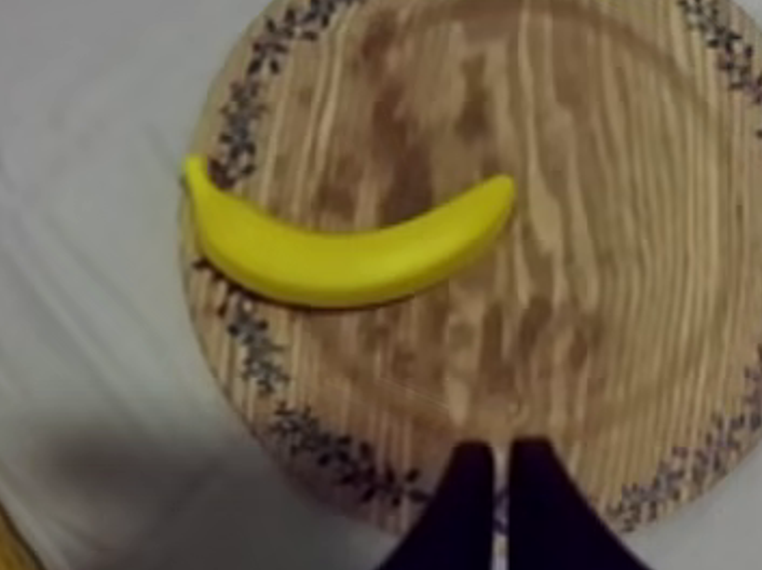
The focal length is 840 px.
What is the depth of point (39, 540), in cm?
34.8
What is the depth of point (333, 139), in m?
0.373
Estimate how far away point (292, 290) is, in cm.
34.1
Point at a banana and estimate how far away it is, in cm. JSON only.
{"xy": [309, 268], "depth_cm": 34.0}
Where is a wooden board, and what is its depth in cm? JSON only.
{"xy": [501, 44], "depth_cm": 37.9}
